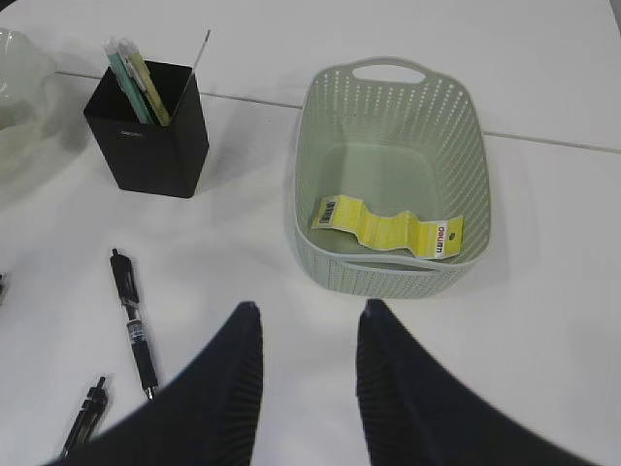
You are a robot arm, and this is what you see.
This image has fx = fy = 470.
[request] Depth estimate for pixel column 478, row 428, please. No need to be exact.
[reply] 7 cm or so.
[request] Depth reading at pixel column 243, row 188? No need to be exact.
[reply] Approximately 48 cm.
[request] Need depth of pixel column 305, row 365 from the camera. No need to be exact.
[reply] Estimated at 38 cm.
[request] How far away does pixel column 27, row 110 sit from the point where this was shot? No need to be exact.
[reply] Somewhere near 52 cm.
